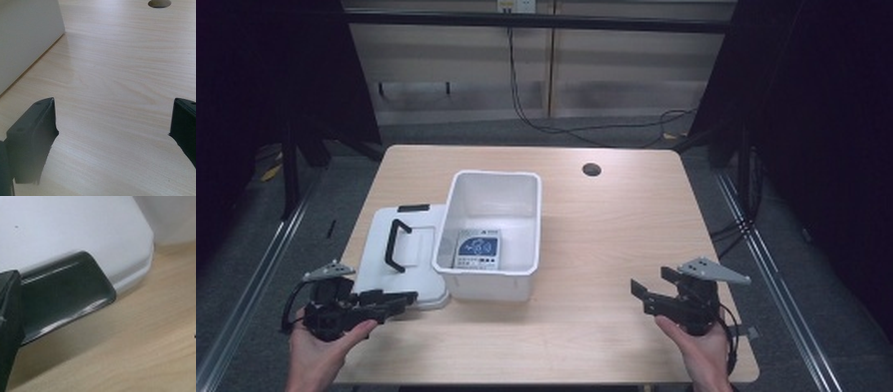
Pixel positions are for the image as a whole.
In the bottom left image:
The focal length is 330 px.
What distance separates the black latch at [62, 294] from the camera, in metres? 0.140 m
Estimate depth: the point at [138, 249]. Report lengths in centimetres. 18.2 cm
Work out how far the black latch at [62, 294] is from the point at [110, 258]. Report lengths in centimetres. 4.4 cm
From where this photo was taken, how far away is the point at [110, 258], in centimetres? 17.3 cm
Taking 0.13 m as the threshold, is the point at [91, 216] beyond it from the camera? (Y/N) Y
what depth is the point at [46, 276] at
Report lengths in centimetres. 14.2 cm
